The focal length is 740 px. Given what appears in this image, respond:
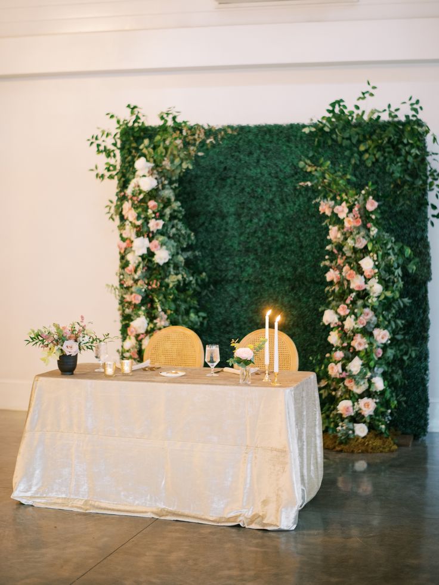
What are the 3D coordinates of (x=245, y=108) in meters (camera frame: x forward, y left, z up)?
(6.45, -0.23, 1.60)

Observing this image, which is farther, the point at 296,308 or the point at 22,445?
the point at 296,308

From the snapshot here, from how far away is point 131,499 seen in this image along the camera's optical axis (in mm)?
3801

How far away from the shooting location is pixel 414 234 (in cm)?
589

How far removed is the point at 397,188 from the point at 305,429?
2763 mm

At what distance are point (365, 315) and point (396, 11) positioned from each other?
2655 millimetres

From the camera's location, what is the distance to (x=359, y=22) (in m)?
6.17

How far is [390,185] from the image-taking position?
5.93 m

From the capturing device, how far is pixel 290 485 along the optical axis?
3490mm

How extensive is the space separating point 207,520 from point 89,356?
348 centimetres

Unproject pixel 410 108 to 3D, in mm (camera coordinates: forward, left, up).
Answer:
(6141, -1584, 1532)

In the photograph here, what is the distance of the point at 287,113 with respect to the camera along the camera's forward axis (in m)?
6.37

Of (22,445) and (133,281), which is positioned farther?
(133,281)

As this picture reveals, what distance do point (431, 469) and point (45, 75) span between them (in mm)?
4836

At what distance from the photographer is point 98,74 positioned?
6.77 m

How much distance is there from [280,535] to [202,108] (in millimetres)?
4137

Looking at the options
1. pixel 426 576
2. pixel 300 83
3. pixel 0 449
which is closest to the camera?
pixel 426 576

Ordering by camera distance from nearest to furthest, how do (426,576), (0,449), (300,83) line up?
(426,576) → (0,449) → (300,83)

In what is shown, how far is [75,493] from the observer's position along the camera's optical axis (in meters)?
3.89

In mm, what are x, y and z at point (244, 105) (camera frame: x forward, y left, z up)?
(6457, -216, 1632)

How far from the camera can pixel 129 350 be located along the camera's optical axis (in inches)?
231

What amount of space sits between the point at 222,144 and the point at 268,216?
0.72 meters

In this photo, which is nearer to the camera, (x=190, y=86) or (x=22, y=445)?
(x=22, y=445)
